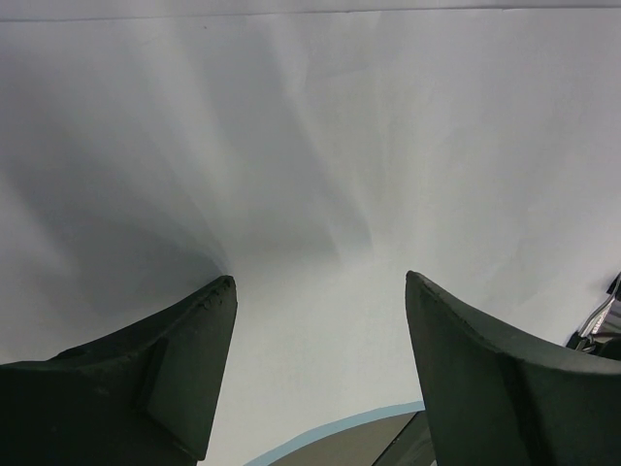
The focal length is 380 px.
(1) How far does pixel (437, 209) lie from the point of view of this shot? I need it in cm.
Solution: Approximately 21.5 cm.
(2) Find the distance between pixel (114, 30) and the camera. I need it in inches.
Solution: Roughly 3.9 in.
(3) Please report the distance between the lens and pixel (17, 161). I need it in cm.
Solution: Estimated at 9.8 cm.
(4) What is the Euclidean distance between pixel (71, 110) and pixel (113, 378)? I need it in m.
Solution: I get 0.075 m.
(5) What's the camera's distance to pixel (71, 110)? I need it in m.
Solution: Around 0.100 m.
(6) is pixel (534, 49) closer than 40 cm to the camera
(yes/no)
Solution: yes
